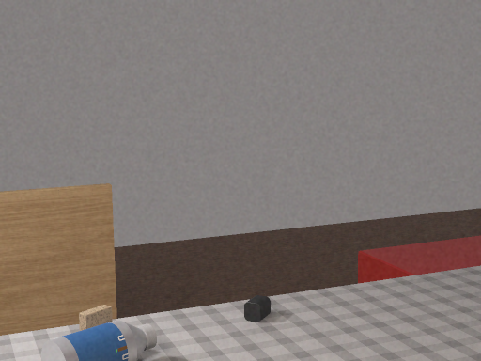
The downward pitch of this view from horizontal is 9 degrees.
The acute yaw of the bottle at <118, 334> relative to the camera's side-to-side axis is 44 degrees.
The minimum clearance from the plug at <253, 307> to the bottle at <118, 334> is 0.175 m.
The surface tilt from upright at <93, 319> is 1 degree.
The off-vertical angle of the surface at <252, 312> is 0 degrees.
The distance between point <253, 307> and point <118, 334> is 0.240 m.
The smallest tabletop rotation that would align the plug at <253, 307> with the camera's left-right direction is 64 degrees.
